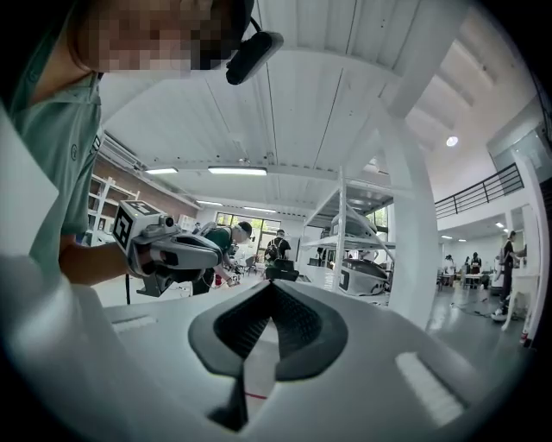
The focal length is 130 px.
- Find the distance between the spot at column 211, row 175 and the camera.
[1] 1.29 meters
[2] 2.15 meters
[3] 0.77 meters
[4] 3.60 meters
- [4] 3.60 meters
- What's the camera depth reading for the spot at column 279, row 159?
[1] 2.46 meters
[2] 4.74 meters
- [1] 2.46 meters
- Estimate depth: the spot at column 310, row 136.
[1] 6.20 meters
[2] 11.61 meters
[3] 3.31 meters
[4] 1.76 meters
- [4] 1.76 meters
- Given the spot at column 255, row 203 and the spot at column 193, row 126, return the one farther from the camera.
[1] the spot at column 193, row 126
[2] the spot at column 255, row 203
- [2] the spot at column 255, row 203
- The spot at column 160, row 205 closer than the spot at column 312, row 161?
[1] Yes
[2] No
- [2] No
